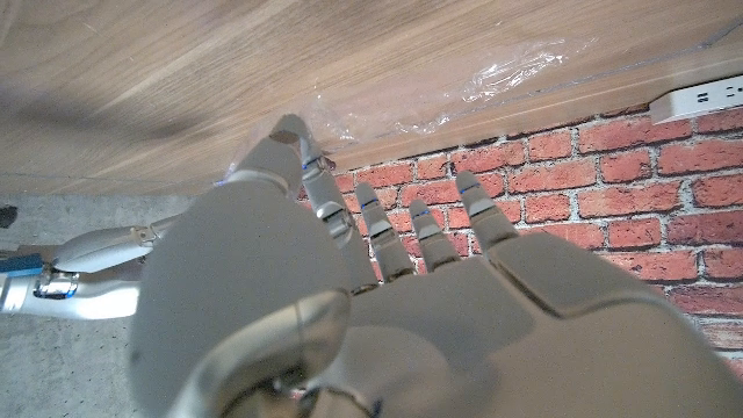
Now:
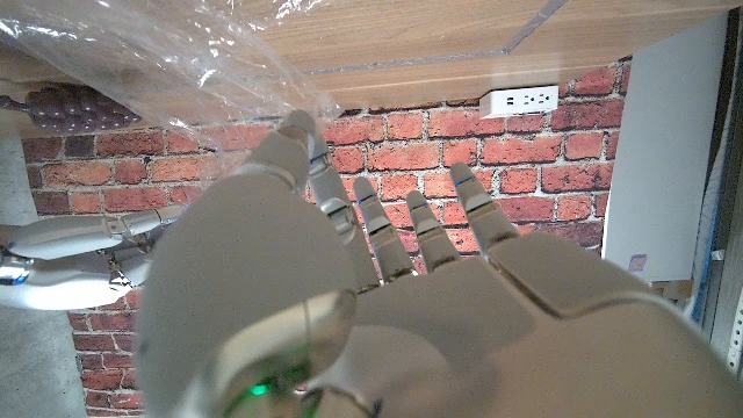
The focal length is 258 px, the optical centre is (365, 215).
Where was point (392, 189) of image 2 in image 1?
[539, 211]
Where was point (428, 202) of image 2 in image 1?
[585, 222]
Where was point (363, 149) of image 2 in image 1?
[503, 174]
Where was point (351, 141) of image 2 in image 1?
[488, 167]
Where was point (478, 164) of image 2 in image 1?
[655, 175]
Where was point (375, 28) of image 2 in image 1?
[556, 60]
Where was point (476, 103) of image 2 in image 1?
[644, 109]
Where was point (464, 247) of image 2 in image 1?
[645, 275]
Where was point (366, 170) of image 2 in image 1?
[507, 193]
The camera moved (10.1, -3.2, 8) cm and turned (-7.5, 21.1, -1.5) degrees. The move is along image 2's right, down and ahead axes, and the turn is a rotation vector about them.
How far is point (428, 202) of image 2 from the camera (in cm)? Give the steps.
Match in image 1: (585, 222)
Lens distortion: small
With the camera's turn undone = (585, 222) rotated by (7.5, -21.1, 1.5) degrees = (456, 193)
Parallax in x = 456 - 428 = 28 px
Pixels from centre = 456 - 365 = 91 px
Depth = (focal length × move right - pixels from centre × move ahead) / parallax = (258 × 10.1 - 91 × 8) / 28 = (2605.8 - 728) / 28 = 1877.8 / 28 = 67.1 cm
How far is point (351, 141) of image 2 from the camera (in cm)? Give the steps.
Match in image 1: (488, 167)
Lens distortion: small
With the camera's turn undone = (488, 167) rotated by (7.5, -21.1, 1.5) degrees = (388, 139)
Parallax in x = 388 - 351 = 37 px
Pixels from centre = 388 - 365 = 23 px
Depth = (focal length × move right - pixels from centre × move ahead) / parallax = (258 × 10.1 - 23 × 8) / 37 = (2605.8 - 184) / 37 = 2421.8 / 37 = 65.5 cm
